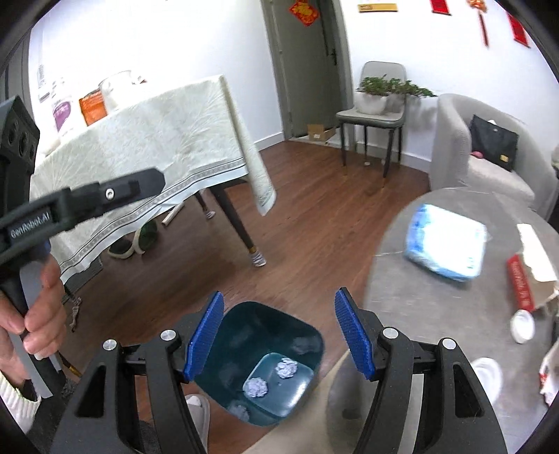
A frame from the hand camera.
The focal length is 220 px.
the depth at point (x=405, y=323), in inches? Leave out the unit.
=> 5.1
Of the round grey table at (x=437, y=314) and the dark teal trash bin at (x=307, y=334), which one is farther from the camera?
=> dark teal trash bin
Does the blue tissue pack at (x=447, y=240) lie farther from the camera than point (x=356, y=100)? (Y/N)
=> N
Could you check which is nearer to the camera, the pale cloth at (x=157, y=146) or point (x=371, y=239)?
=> pale cloth at (x=157, y=146)
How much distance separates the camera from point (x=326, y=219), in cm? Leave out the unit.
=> 106.5
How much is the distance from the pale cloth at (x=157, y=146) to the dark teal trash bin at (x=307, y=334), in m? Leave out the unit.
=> 0.527
